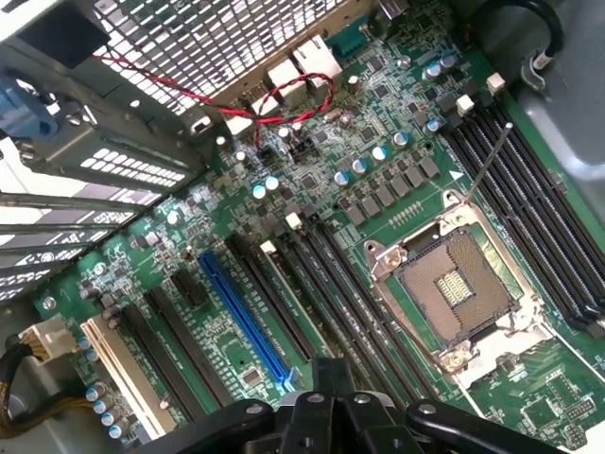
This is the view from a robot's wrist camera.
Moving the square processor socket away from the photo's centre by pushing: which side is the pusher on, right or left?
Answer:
left
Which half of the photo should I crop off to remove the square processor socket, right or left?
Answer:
right
